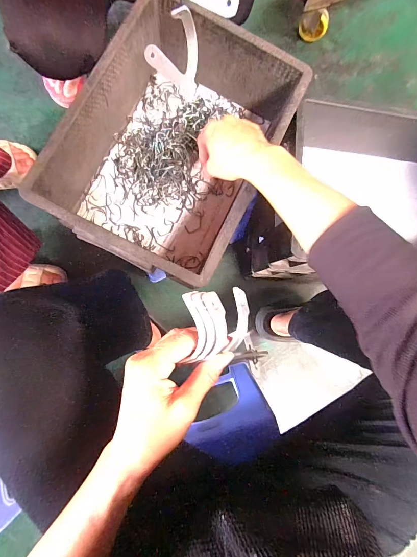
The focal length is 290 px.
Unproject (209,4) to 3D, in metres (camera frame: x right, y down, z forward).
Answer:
(0.000, -0.263, 0.277)

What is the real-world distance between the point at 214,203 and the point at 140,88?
21.4 centimetres

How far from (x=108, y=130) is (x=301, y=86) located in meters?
0.280

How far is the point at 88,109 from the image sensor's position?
14.32 inches

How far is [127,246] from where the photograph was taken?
34.3 cm

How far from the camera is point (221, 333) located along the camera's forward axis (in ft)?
0.758

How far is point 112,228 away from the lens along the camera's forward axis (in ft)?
1.476

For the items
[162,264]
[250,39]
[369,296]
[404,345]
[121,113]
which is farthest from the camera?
[121,113]

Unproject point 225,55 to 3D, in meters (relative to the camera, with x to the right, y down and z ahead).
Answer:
(0.025, -0.324, 0.421)

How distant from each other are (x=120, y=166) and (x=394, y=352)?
434mm

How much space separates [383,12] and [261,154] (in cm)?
92.2

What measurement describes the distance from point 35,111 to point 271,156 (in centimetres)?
69.5

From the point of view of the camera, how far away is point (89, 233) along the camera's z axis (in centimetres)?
34.4

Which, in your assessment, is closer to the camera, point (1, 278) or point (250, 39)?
point (250, 39)

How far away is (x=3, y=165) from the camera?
60.3 cm

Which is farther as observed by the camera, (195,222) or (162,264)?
(195,222)

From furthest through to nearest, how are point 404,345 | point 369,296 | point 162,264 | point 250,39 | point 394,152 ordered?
point 394,152
point 250,39
point 162,264
point 369,296
point 404,345

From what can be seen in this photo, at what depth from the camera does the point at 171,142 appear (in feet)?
1.513

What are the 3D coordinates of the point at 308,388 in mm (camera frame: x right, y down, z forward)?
(245, 271, 718)

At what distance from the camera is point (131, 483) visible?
0.216 metres

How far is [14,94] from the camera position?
0.707 metres

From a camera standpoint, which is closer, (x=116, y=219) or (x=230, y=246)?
(x=116, y=219)

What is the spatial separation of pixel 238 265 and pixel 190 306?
0.537 meters
